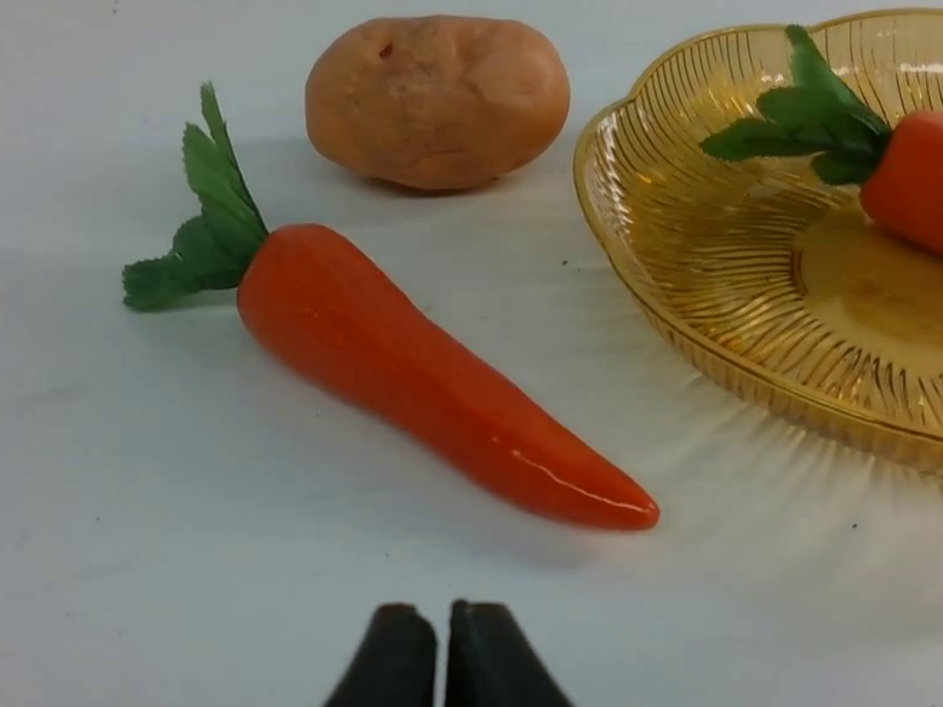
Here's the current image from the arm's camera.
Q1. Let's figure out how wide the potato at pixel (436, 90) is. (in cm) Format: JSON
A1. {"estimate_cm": 5.8}

